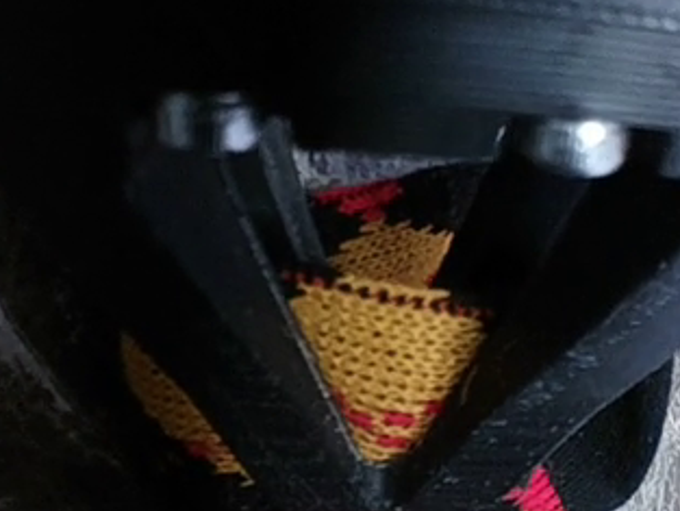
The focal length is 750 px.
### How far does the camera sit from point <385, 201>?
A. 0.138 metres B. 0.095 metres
B. 0.095 metres

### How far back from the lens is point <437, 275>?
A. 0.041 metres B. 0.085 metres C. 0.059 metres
B. 0.085 metres

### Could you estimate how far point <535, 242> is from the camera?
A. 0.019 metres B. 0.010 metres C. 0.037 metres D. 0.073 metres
D. 0.073 metres

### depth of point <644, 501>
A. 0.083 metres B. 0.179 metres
B. 0.179 metres

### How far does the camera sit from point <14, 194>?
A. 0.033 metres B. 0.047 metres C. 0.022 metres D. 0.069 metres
B. 0.047 metres

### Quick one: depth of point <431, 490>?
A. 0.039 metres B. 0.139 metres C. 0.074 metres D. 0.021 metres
C. 0.074 metres

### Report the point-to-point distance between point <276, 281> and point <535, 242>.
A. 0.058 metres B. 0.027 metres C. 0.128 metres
B. 0.027 metres

